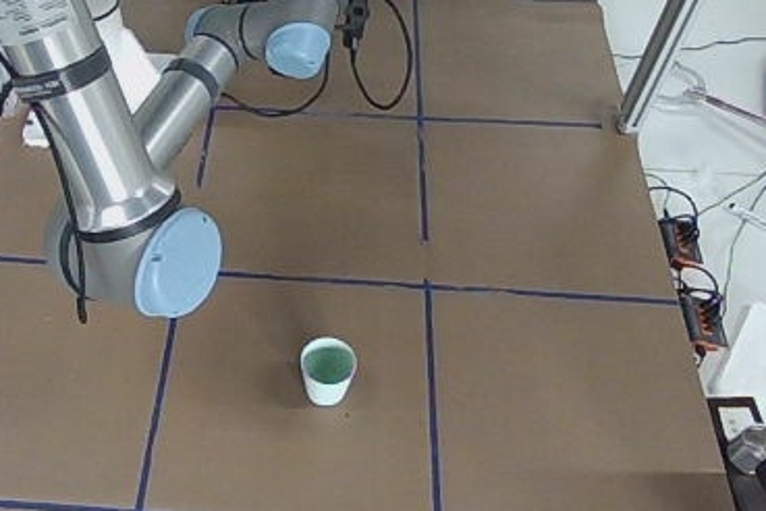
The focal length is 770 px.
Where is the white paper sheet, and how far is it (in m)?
(756, 362), 1.262 m
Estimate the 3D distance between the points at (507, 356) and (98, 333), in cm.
62.6
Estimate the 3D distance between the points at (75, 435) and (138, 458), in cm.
9.8
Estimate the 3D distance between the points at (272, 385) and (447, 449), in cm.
26.5
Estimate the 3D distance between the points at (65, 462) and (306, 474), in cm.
33.4
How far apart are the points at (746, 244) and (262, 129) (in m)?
0.926
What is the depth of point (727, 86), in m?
1.686
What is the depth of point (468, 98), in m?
1.500
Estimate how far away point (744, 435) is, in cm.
109.3
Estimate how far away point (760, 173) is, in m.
1.528
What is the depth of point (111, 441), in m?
1.084
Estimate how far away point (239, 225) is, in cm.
130.8
